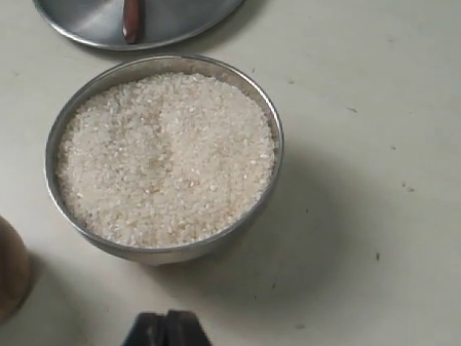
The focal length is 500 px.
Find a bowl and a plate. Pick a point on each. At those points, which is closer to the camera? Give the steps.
Bowl: at (169, 64), depth: about 32.6 cm
Plate: at (85, 13), depth: about 43.3 cm
Depths: 32.6 < 43.3
Answer: bowl
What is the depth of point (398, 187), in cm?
33.0
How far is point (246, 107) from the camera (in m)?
0.304
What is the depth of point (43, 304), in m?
0.322
